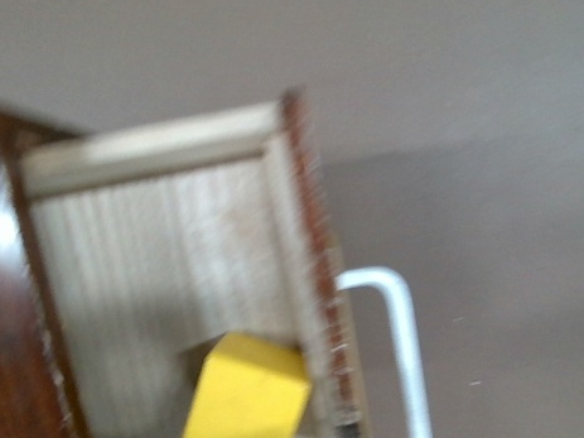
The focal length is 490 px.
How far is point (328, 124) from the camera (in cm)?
36.9
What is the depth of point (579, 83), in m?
0.359
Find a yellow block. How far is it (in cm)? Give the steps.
Pixel: (251, 396)
Edges: (197, 386), (300, 418)
Span in pixels = √((300 − 197)² + (418 − 386)²) = 108 px
Real span ≈ 5.0 cm
Depth = focal length × real span ÷ span in pixels = 490 × 5.0 ÷ 108 = 22.7 cm
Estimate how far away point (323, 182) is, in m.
0.375
